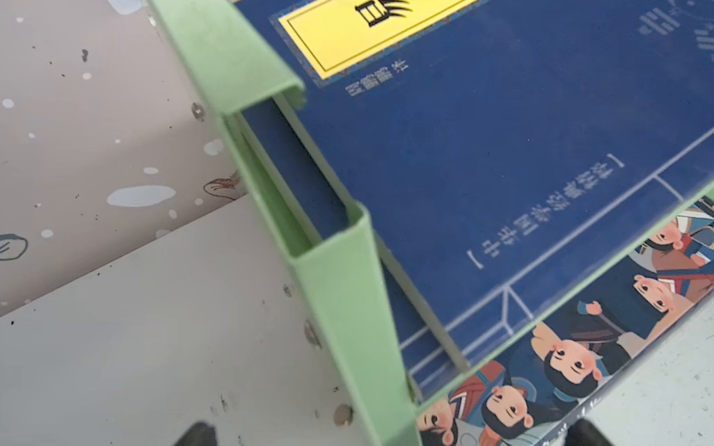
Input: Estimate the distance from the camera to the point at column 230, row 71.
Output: 0.069 meters from the camera.
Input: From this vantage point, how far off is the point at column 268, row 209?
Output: It's roughly 0.064 meters from the lens.
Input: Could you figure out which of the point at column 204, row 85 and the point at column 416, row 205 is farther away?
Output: The point at column 416, row 205, by depth.
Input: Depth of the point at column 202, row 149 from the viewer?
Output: It's about 0.540 meters away.
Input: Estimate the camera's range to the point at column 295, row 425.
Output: Looks like 0.407 meters.
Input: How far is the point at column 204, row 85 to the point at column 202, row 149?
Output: Close to 0.499 meters.
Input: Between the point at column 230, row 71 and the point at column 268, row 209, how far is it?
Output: Around 0.021 meters, point to point.
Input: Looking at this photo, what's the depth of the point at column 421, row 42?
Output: Depth: 0.157 meters.
